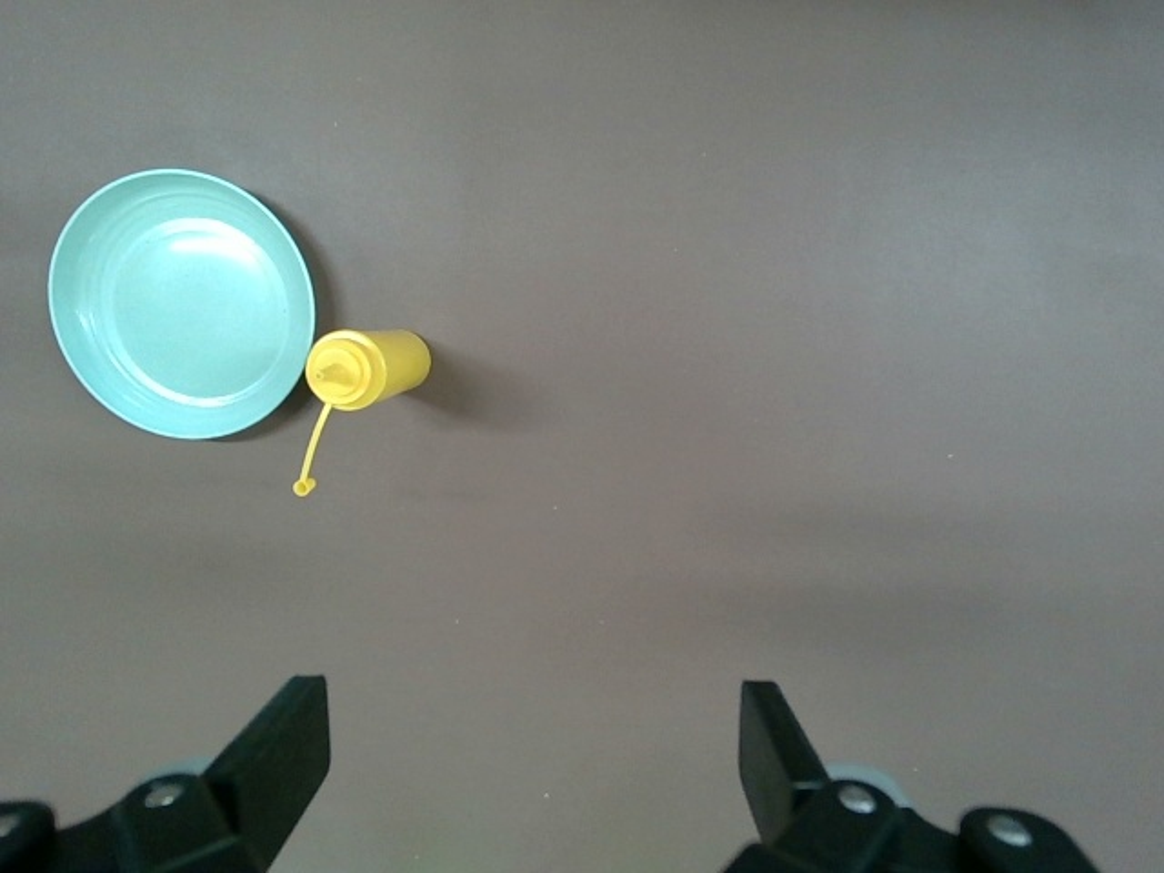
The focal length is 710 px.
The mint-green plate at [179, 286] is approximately 0.20m in width.
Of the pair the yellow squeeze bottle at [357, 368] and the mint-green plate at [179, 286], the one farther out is the mint-green plate.
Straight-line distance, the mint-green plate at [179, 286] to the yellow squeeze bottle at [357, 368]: 0.23m.
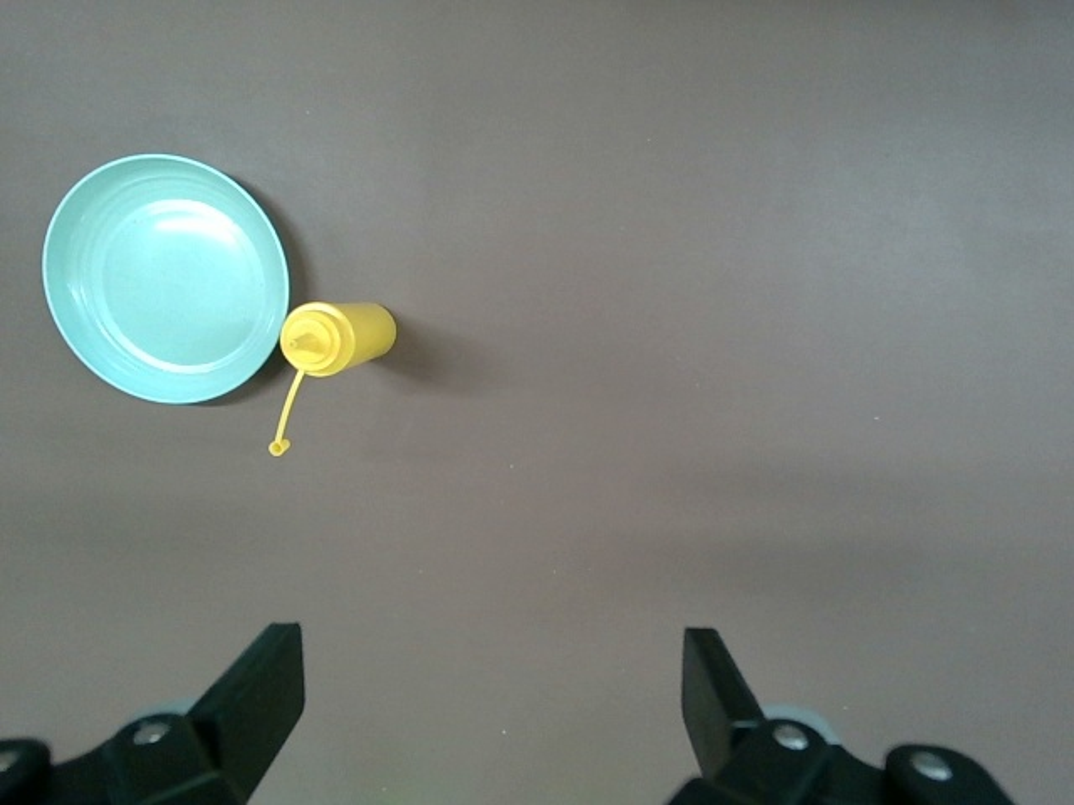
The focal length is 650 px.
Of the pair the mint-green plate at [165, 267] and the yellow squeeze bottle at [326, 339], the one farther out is the mint-green plate.
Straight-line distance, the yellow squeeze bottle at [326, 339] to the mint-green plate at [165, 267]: 0.23m.
